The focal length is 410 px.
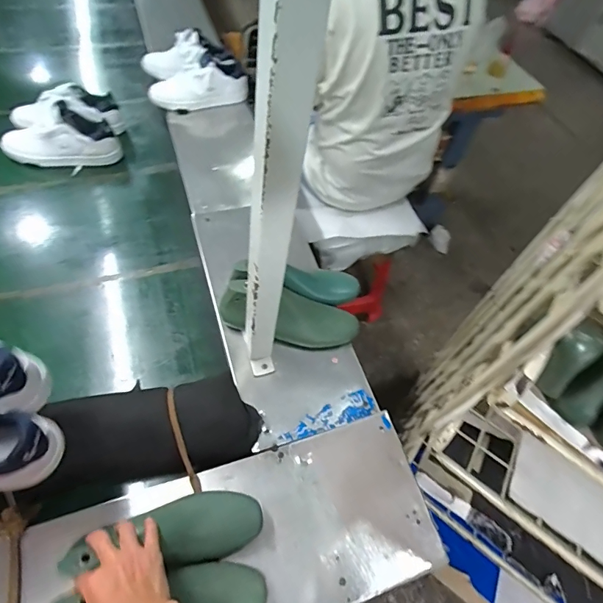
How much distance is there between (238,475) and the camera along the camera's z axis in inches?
25.61

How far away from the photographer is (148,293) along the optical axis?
84.7 centimetres

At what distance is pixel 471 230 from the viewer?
1946 mm

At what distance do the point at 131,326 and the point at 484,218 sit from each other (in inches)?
68.89

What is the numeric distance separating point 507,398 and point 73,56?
5.126ft

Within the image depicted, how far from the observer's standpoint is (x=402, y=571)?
599 millimetres

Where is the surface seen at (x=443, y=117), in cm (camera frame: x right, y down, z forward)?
(36.7, -47.6, 105.7)

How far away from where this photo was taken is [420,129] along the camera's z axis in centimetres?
104.1

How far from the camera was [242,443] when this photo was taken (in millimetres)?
674

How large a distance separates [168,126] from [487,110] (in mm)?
1092

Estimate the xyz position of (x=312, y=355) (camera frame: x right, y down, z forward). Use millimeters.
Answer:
(20, 103, 776)

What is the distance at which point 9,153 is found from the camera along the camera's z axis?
97.5cm

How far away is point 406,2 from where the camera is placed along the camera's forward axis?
2.675 feet

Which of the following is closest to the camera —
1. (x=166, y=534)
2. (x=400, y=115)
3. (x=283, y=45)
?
(x=283, y=45)

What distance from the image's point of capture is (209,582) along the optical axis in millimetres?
530

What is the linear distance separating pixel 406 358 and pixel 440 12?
1082 millimetres

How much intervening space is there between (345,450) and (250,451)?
158mm

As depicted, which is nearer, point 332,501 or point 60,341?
point 332,501

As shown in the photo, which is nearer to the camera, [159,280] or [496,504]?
[496,504]

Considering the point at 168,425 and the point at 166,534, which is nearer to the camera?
the point at 166,534

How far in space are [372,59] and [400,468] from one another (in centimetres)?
80.7

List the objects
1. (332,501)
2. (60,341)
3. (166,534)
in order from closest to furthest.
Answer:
(166,534) → (332,501) → (60,341)

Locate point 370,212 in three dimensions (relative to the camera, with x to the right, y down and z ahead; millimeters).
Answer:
(208, -271, 1239)
